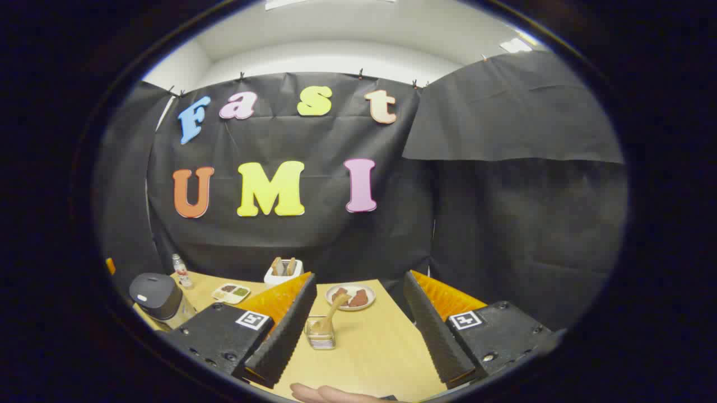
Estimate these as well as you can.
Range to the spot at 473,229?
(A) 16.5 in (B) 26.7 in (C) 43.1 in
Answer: B
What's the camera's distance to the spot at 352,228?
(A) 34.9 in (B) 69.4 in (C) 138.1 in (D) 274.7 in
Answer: A
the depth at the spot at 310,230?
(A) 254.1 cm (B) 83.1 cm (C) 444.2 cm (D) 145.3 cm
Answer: B
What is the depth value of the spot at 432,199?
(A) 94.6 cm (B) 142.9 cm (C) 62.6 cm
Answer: A
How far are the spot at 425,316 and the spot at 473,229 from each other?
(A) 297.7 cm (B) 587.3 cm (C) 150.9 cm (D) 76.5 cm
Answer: D
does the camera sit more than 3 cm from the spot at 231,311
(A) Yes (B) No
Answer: A
